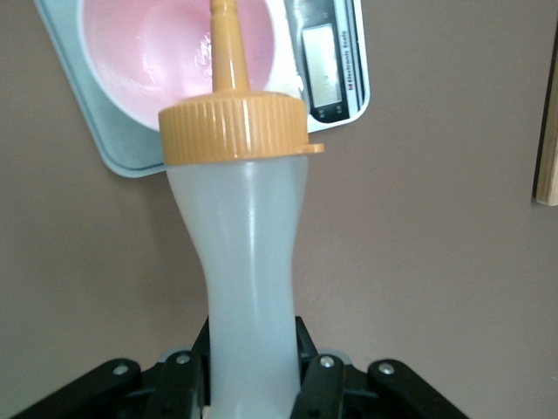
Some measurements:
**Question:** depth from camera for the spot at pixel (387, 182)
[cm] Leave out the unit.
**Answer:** 31.1

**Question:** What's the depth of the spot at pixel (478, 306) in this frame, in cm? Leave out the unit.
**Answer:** 38.9

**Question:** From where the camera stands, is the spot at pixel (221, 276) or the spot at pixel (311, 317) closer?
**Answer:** spot at pixel (221, 276)

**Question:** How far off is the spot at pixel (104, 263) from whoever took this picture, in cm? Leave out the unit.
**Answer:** 28.4

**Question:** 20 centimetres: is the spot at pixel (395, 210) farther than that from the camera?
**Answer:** yes

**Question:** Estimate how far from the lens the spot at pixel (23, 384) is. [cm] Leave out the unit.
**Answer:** 30.7

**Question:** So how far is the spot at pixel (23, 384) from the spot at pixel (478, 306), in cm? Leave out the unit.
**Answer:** 47.4

